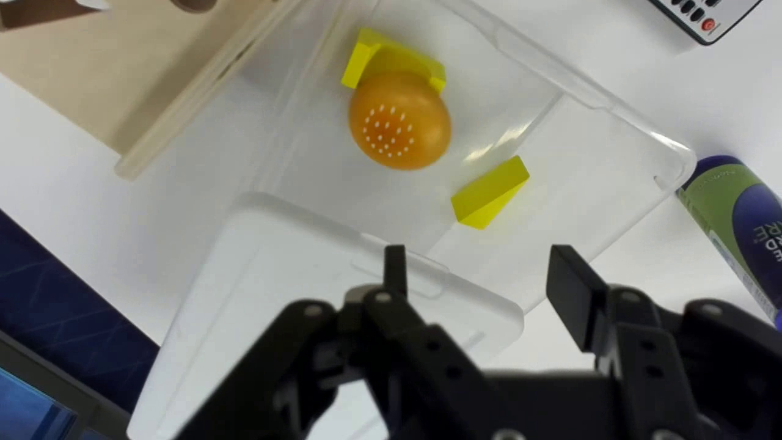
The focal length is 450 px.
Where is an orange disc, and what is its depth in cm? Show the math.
Position in the image: (400, 120)
Opposite edges: (349, 121), (449, 121)
Apparent size = 449 − 349 = 100 px
Physical size ≈ 6.8 cm
Depth = focal length × physical size ÷ apparent size = 450 × 6.8 ÷ 100 = 30.6 cm
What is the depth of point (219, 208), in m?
0.404
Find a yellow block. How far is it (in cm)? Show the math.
Position in the image: (481, 199)
Opposite edges: (458, 220), (524, 167)
Apparent size = √((524 − 458)² + (220 − 167)²) = 85 px
Physical size ≈ 6.8 cm
Depth = focal length × physical size ÷ apparent size = 450 × 6.8 ÷ 85 = 36.0 cm
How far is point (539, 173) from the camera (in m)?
0.368
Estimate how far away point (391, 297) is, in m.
0.124
